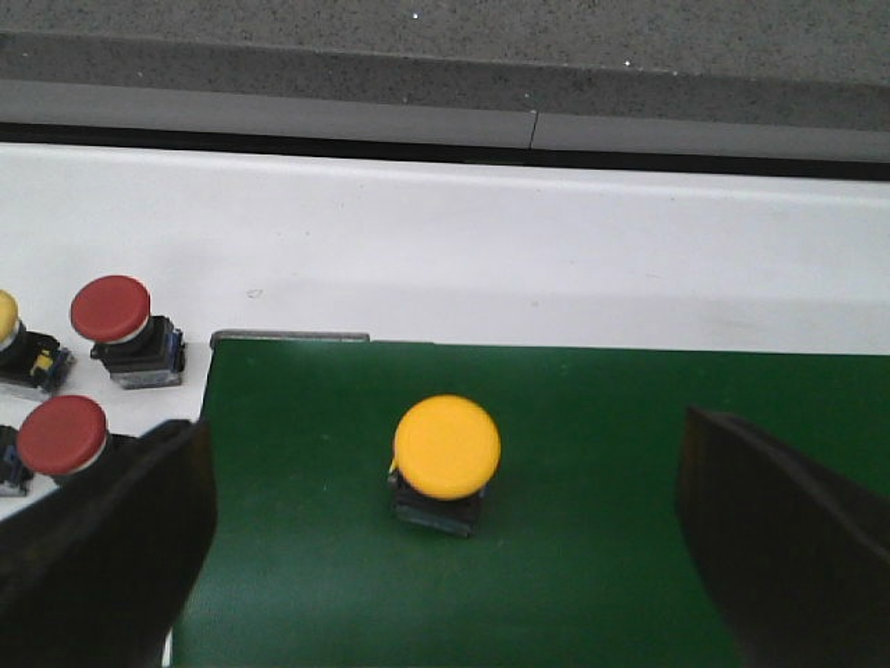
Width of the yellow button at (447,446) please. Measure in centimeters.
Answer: Approximately 4.1 centimeters.
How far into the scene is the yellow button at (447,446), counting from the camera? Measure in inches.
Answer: The yellow button at (447,446) sits about 10.4 inches away.
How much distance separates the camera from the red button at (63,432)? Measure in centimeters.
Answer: The red button at (63,432) sits about 30.6 centimeters away.
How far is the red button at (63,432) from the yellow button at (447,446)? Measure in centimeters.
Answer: Roughly 17.6 centimeters in a straight line.
